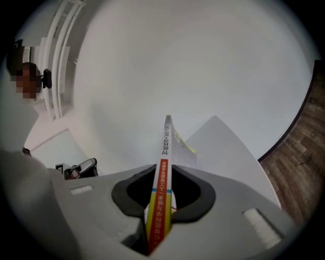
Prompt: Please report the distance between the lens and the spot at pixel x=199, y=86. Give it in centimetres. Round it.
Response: 37 cm.

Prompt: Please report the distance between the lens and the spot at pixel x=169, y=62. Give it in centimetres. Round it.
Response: 35 cm.

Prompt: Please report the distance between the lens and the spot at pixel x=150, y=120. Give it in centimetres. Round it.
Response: 59 cm.

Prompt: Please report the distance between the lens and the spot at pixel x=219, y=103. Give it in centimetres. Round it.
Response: 38 cm.

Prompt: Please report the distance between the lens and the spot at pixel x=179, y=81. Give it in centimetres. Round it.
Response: 39 cm.

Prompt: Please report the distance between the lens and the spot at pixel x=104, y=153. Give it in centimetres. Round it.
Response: 88 cm.

